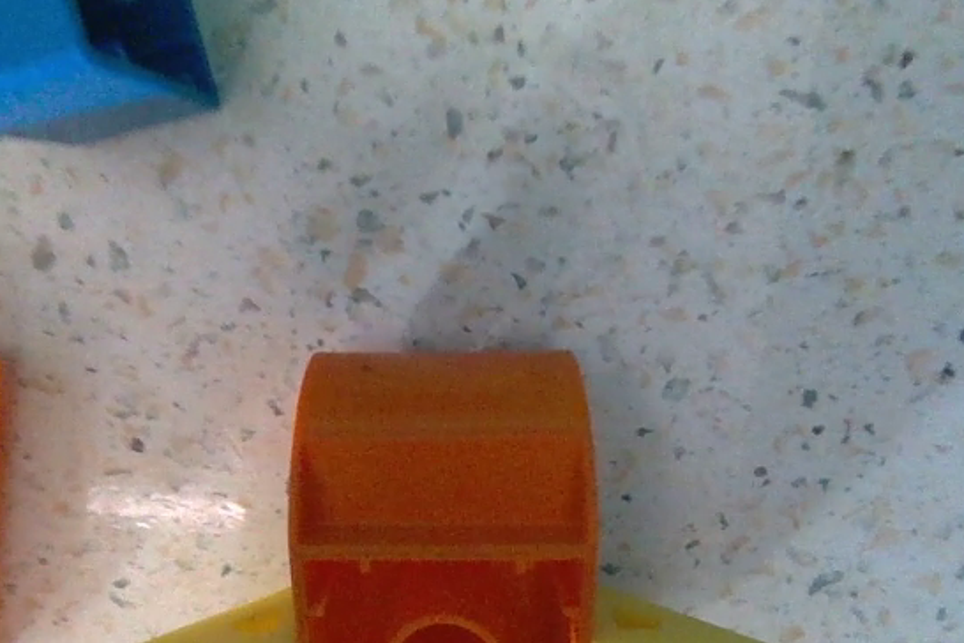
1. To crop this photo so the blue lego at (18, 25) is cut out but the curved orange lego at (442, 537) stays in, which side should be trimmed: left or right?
Left
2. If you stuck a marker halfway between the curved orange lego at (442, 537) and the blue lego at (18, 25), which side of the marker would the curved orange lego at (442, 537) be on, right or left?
Right
